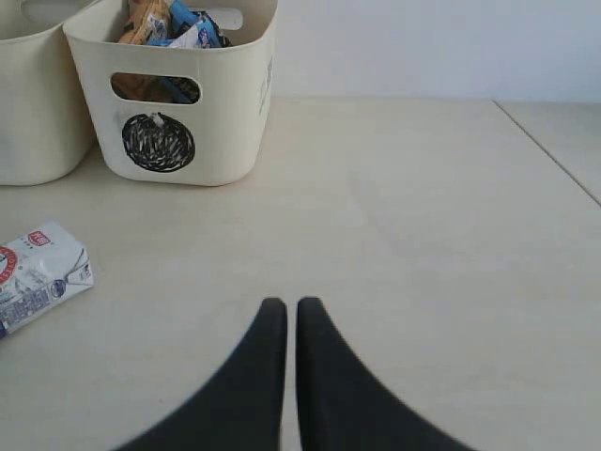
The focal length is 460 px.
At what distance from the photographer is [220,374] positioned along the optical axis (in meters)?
0.080

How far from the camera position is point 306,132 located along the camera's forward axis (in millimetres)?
590

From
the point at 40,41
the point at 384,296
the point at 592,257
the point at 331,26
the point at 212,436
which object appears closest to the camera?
the point at 212,436

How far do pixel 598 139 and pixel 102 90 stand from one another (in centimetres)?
60.2

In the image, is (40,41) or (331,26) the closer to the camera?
(40,41)

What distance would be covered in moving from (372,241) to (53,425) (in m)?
0.274

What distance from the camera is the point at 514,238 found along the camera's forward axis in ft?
1.426

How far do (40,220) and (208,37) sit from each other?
0.814 feet

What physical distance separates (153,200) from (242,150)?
0.100 metres

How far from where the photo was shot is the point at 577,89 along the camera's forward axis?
69.4cm

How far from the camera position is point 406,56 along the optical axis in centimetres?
64.7

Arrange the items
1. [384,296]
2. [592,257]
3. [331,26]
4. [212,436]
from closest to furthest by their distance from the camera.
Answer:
[212,436], [384,296], [592,257], [331,26]

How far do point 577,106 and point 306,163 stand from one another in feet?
1.498

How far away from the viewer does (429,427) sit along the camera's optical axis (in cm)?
6.6

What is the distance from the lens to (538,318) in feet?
1.171

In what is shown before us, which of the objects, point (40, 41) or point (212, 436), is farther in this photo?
point (40, 41)

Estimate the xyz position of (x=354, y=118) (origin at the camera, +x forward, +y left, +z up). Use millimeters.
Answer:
(628, -75, 118)

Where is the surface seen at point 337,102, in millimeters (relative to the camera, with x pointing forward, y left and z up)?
(668, -56, 149)

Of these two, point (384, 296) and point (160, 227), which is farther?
point (160, 227)

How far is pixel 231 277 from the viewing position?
0.374 m

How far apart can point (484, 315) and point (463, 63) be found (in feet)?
1.395

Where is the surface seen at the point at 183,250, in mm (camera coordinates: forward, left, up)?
(397, 99, -38)

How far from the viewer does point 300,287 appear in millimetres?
369
